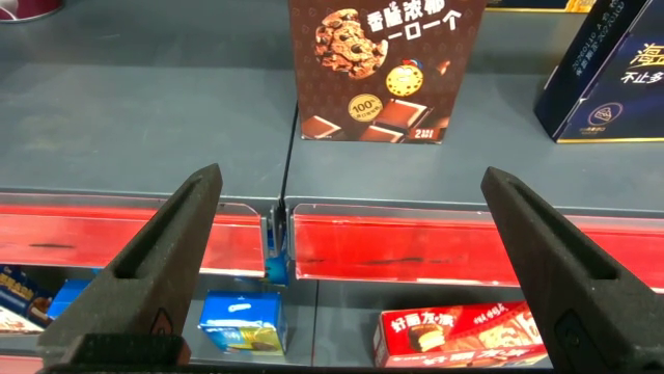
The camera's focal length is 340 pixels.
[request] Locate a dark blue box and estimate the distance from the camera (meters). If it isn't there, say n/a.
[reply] (607, 68), 0.182 m
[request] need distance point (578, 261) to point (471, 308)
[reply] About 0.401 m, straight-line.
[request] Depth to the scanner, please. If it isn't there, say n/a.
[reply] n/a
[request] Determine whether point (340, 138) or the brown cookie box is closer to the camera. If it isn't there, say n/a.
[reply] The closer one is the brown cookie box.
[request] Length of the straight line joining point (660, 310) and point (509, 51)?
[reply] Best guess: 0.273 m.
